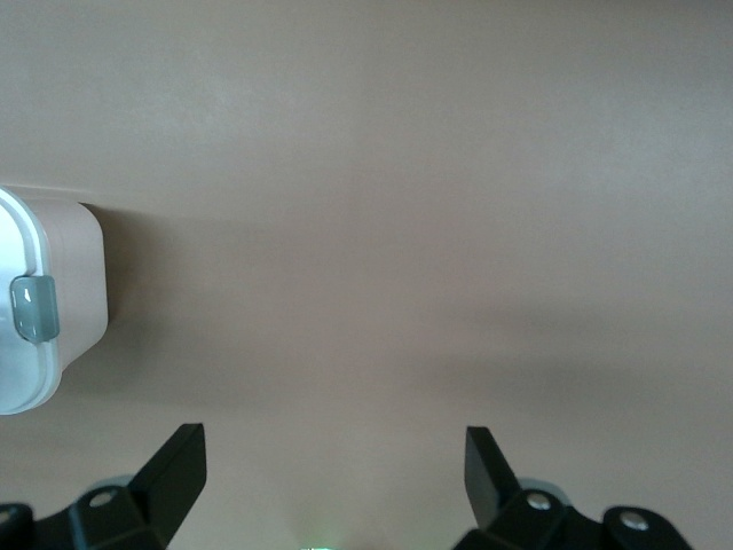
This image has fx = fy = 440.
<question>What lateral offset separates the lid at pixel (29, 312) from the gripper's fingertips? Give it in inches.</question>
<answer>12.0 inches left.</answer>
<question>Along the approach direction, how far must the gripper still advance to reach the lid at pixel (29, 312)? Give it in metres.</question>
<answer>Around 0.252 metres.</answer>
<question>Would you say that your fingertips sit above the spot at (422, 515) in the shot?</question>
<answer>Yes.</answer>
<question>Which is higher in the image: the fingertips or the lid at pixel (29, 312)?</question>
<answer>The lid at pixel (29, 312).</answer>
